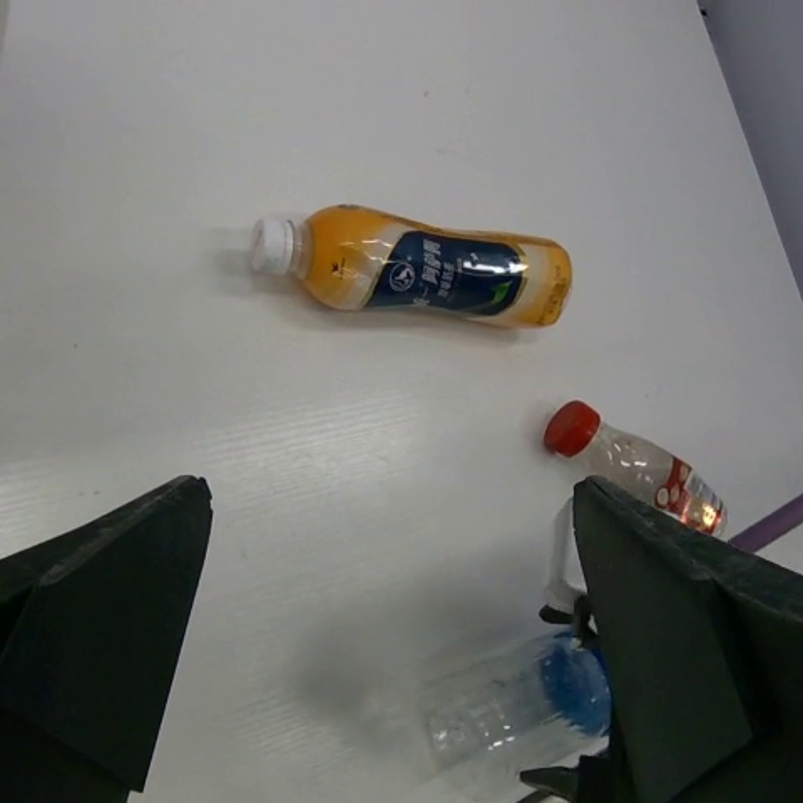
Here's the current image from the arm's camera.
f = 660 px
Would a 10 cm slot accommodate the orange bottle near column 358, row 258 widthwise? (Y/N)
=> Y.
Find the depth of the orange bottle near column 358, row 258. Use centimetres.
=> ~37.7 cm.
